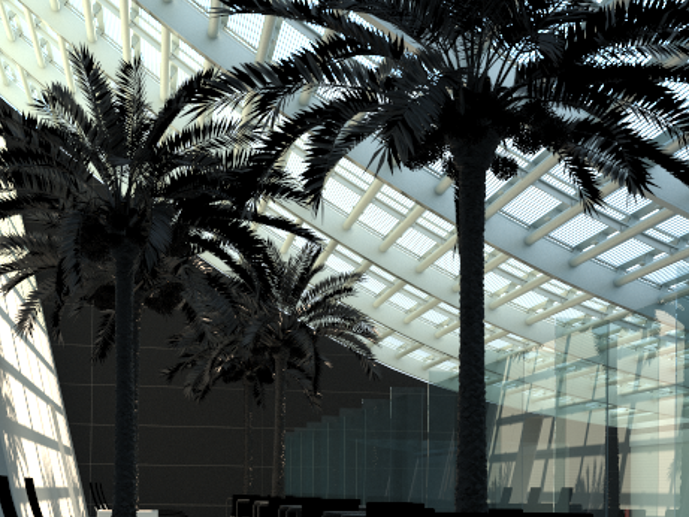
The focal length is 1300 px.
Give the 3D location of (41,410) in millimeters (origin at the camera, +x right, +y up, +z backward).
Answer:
(-6985, -3550, -30946)

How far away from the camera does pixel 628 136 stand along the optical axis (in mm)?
11236

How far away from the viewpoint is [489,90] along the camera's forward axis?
1185 cm

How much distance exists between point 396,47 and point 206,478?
101 feet

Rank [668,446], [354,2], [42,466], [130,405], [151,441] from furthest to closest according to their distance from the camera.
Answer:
[151,441], [42,466], [130,405], [354,2], [668,446]

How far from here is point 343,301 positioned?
36356 millimetres

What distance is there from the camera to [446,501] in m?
17.1

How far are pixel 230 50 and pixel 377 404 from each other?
22.3 ft

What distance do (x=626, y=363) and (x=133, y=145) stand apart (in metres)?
8.24

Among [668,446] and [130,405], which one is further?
[130,405]

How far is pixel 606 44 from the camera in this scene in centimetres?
1172

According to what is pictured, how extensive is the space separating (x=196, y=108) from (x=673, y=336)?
4730 millimetres

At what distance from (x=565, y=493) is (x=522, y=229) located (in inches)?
530

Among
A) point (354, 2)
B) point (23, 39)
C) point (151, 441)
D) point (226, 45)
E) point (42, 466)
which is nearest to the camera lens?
point (354, 2)

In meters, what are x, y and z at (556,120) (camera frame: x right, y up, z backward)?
(2.00, 1.29, -12.53)

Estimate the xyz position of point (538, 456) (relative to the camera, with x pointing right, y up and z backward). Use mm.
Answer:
(2079, -2106, -13820)

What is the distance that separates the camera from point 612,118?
11.4 metres

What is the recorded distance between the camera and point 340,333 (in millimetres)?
31323

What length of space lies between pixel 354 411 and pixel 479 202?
13.8 metres

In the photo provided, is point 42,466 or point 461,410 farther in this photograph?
point 42,466

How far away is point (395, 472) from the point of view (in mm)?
19906

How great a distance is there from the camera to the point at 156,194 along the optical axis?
61.1ft
